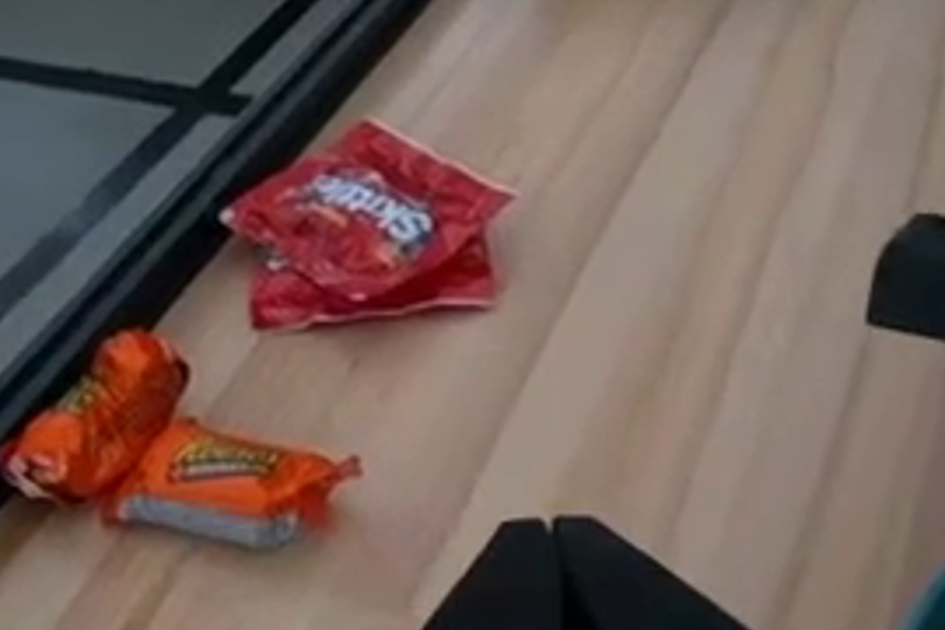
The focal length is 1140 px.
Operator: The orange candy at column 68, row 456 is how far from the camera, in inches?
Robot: 12.7 in
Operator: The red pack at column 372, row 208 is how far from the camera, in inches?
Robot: 15.1 in
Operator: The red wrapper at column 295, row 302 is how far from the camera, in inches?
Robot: 14.9 in
